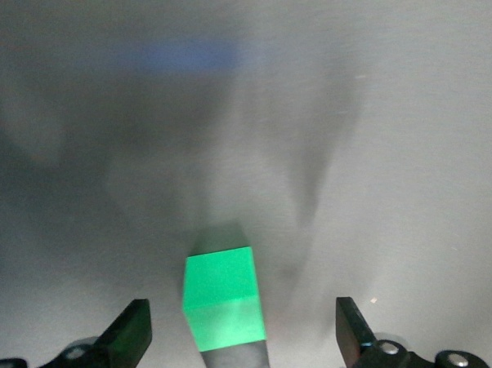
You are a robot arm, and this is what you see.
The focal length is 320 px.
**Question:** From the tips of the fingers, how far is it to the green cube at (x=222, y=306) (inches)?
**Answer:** 1.0 in.

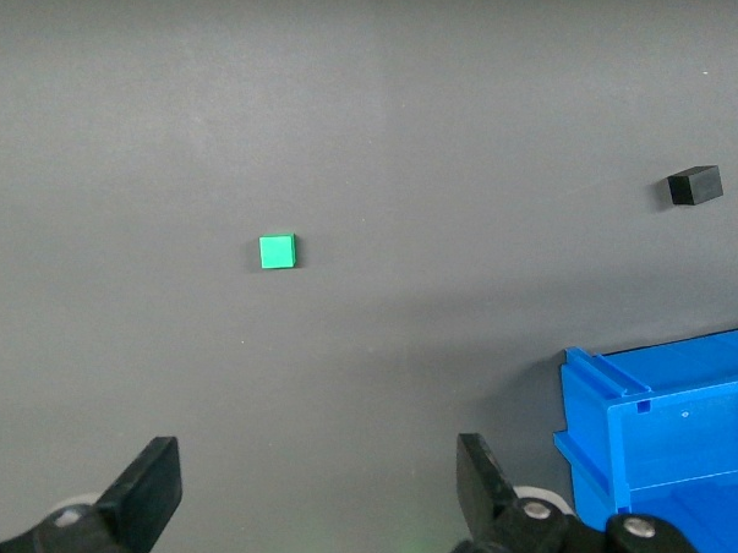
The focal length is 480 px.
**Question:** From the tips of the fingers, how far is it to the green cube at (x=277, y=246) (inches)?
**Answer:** 16.2 in.

